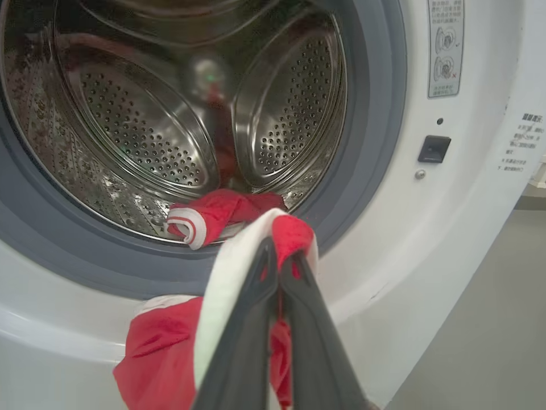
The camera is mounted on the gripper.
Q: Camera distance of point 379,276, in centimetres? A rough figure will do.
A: About 26 centimetres.
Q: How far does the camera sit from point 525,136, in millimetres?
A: That's 190 millimetres.
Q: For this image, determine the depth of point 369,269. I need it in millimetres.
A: About 260 millimetres from the camera.
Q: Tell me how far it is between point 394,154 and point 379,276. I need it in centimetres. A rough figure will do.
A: Somewhere around 12 centimetres.
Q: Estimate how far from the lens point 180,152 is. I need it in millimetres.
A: Close to 491 millimetres.
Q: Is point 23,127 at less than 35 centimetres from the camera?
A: yes
